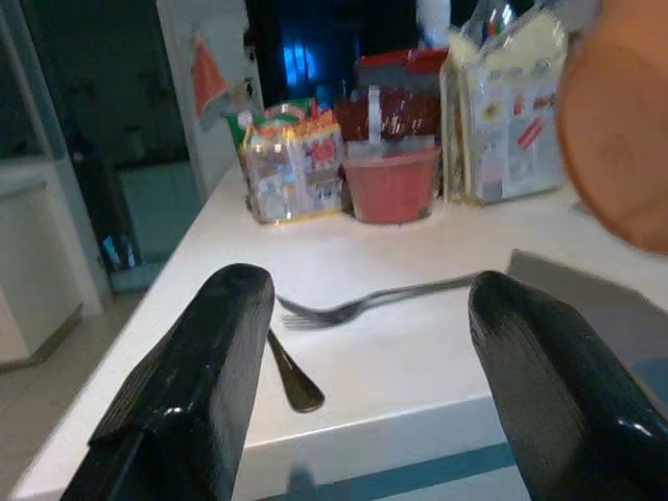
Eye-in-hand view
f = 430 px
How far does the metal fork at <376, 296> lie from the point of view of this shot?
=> 34.0 cm
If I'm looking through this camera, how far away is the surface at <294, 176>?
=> 59.4 cm
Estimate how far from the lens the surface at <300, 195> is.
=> 60.4 cm
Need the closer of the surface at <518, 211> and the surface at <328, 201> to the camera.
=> the surface at <518, 211>
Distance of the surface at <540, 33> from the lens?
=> 55.0 cm
